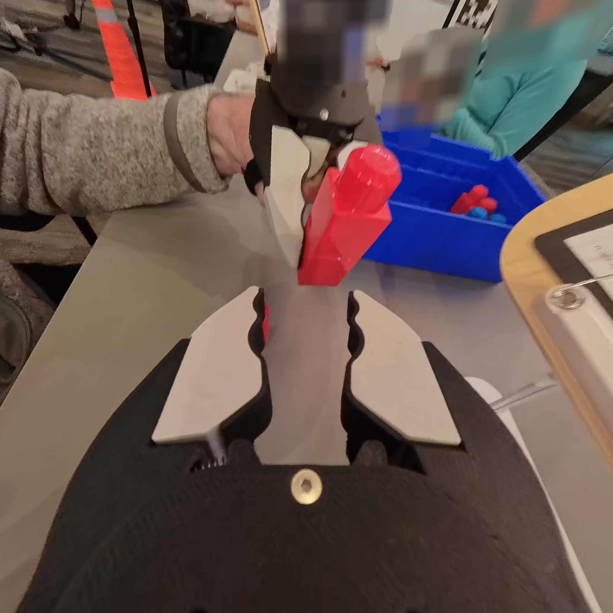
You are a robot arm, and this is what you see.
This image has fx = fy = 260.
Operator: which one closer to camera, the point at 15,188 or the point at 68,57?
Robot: The point at 15,188 is nearer.
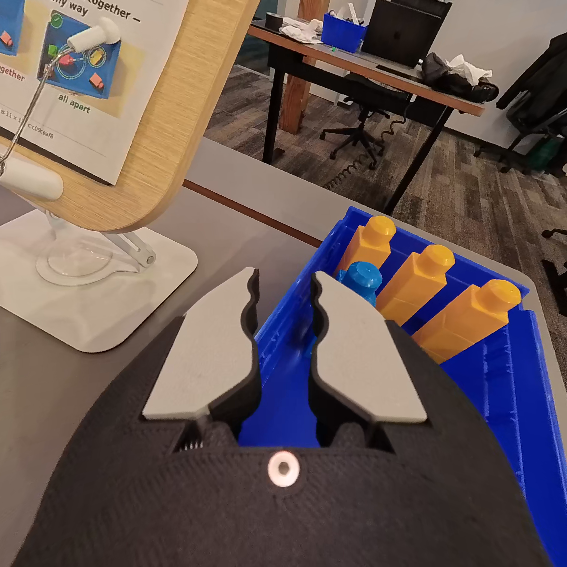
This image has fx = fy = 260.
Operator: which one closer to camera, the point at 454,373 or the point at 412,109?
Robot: The point at 454,373 is nearer.
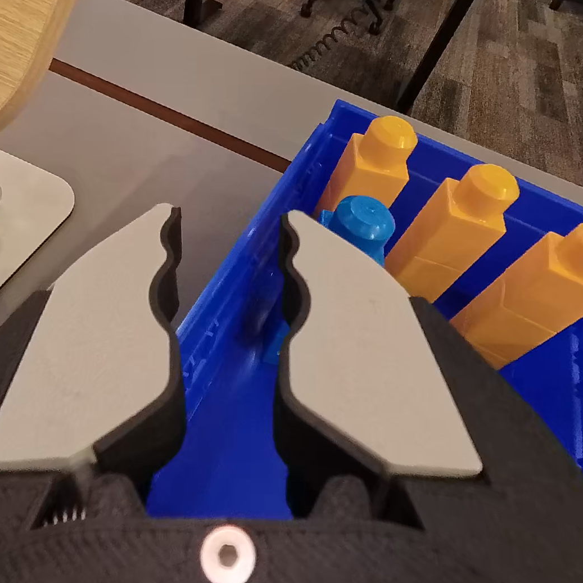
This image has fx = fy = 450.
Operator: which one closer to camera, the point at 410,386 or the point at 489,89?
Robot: The point at 410,386 is nearer.
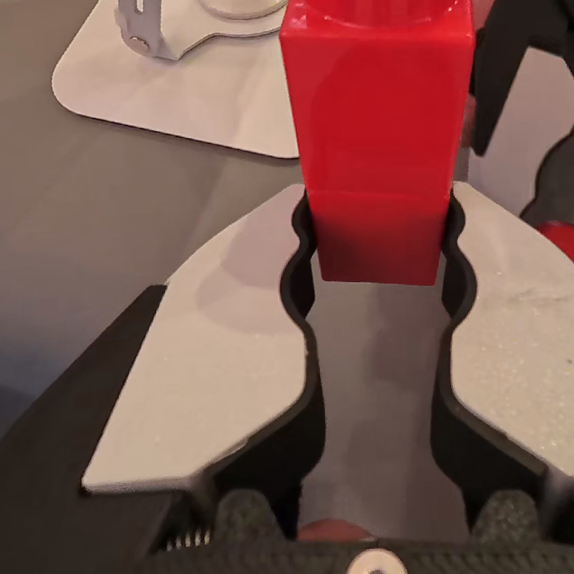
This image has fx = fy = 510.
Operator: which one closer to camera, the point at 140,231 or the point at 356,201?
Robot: The point at 356,201 is nearer.
